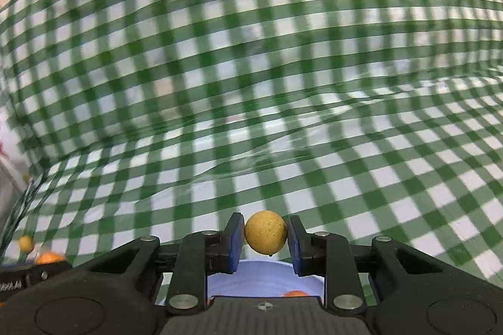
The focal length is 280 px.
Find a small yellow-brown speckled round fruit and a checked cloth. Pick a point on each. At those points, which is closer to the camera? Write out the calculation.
Small yellow-brown speckled round fruit: pixel (265, 232), depth: about 13.0 cm
Checked cloth: pixel (327, 66), depth: about 52.9 cm
Comparison: 13.0 < 52.9
Closer to the camera: small yellow-brown speckled round fruit
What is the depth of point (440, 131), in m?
0.417
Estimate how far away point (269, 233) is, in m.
0.130
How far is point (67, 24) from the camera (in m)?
0.400
